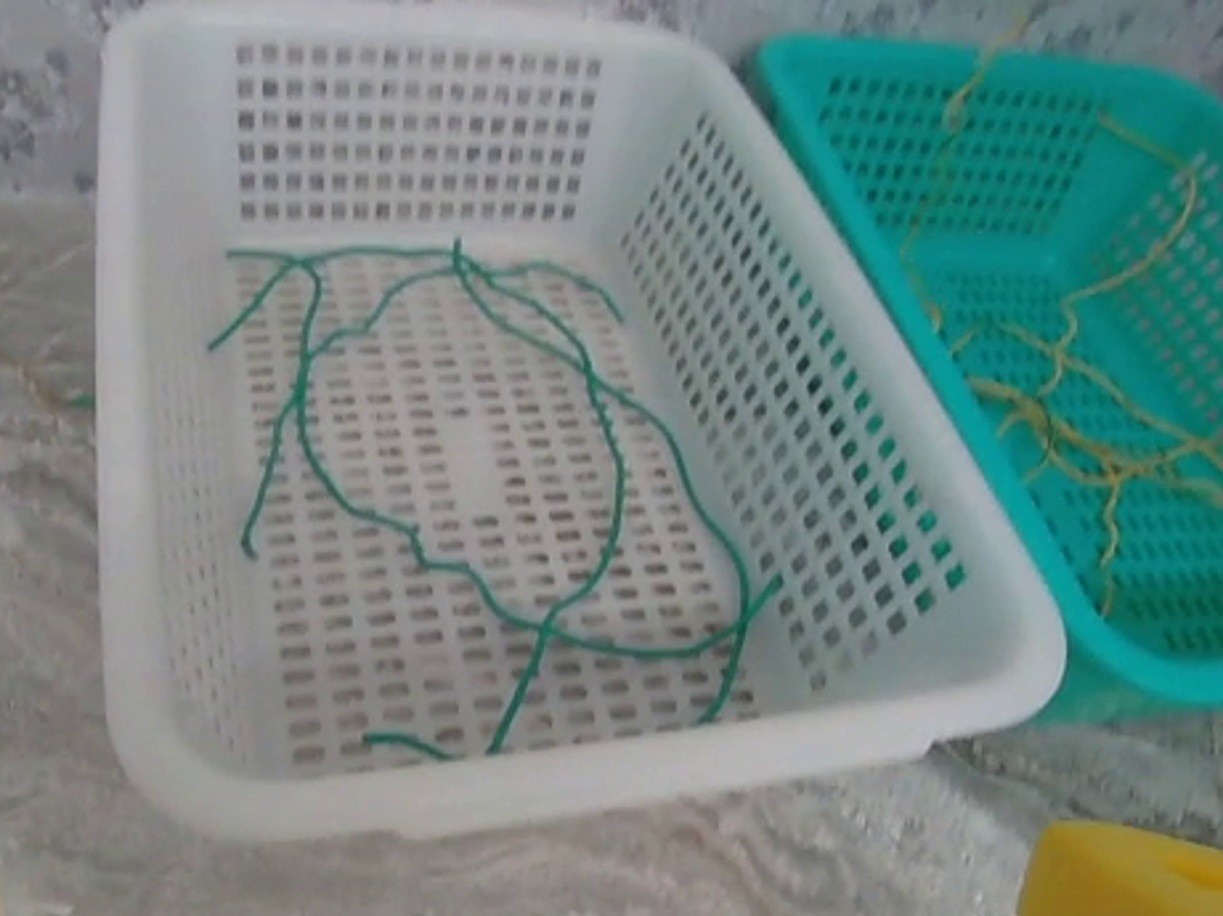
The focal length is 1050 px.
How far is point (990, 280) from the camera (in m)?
0.575
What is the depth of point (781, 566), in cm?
39.3
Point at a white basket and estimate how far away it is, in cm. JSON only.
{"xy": [600, 150], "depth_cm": 49.9}
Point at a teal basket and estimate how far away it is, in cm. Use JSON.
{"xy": [1049, 203], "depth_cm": 57.7}
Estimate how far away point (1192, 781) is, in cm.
40.1
